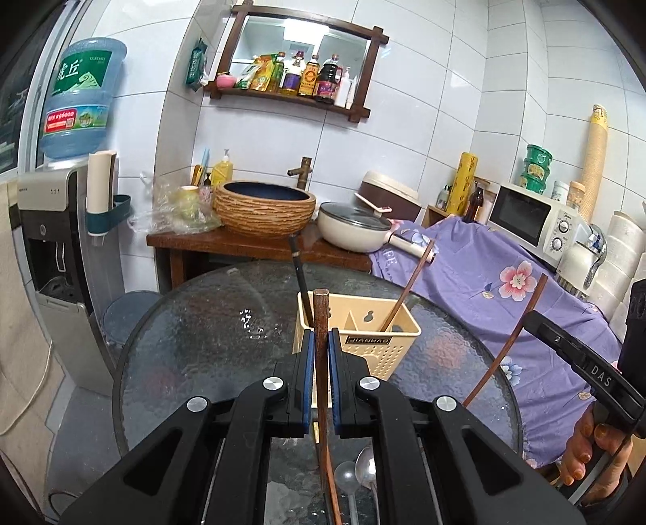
**Question:** Quick one: depth of the woven basin at (265,210)? (Unit: inches) Digits only.
**Answer:** 30

**Question:** Quick one: depth of the cream plastic utensil holder at (376,343)? (Unit: inches) Digits only.
**Answer:** 10

**Question:** Quick one: depth of point (235,339)? (Unit: inches) Digits only.
**Answer:** 16

**Question:** Quick one: depth of the white lidded pan at (355,230)? (Unit: inches) Digits only.
**Answer:** 33

**Question:** Quick one: depth of the purple floral cloth at (505,291)? (Unit: inches) Digits only.
**Answer:** 29

